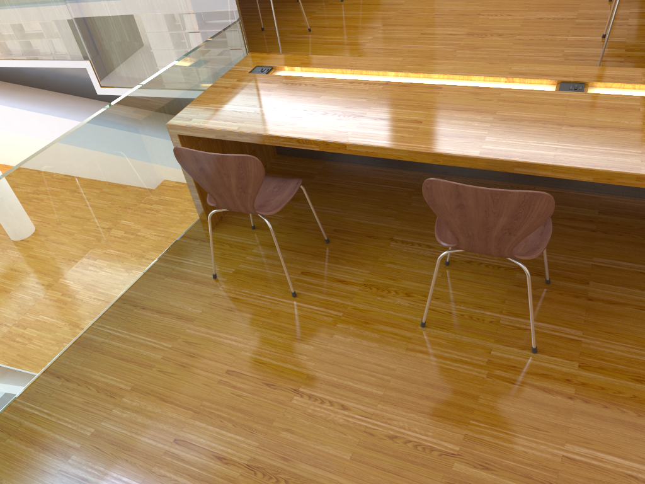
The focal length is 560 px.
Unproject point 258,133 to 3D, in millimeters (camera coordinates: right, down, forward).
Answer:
(-259, -437, 2260)

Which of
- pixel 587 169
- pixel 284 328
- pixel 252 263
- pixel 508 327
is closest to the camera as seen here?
pixel 587 169

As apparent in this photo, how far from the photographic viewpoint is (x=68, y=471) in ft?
6.24

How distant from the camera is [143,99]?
2.40 m

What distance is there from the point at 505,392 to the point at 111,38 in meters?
2.80

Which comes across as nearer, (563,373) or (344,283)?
(563,373)

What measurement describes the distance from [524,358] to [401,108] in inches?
42.0

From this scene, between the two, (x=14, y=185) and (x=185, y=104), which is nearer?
(x=14, y=185)

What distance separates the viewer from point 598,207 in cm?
254

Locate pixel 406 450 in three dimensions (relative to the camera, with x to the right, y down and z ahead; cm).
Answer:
(27, 67, 179)

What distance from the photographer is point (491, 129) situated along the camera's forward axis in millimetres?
2038

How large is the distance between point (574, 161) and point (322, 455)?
1.26 m

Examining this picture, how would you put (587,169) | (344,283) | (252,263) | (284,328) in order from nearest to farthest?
(587,169) < (284,328) < (344,283) < (252,263)

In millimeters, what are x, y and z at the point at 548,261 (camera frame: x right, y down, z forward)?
(945, 80, 2331)

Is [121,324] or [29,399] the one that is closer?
[29,399]

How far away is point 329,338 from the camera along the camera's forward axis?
2185 mm

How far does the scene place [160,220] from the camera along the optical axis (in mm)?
2655

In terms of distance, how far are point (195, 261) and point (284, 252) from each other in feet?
1.41

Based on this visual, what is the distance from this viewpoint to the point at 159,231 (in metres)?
2.66

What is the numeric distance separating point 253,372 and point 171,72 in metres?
1.38

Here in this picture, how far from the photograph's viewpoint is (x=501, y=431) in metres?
1.79

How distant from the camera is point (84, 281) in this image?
7.67ft

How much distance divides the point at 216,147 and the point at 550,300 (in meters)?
1.67
